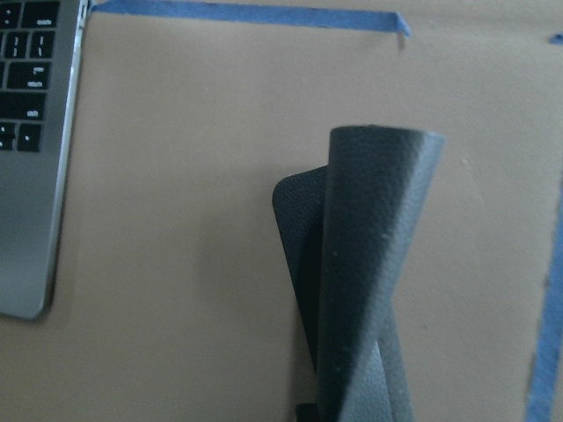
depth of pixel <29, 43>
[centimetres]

The depth is 24.3 cm.

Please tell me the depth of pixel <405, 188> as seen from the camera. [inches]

Roughly 5.4 in.

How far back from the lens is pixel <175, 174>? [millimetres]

That's 223 mm.

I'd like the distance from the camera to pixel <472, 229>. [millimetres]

About 188 mm from the camera.

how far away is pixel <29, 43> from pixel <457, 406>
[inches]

About 12.0 in.

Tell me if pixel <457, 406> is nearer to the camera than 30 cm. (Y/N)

Y

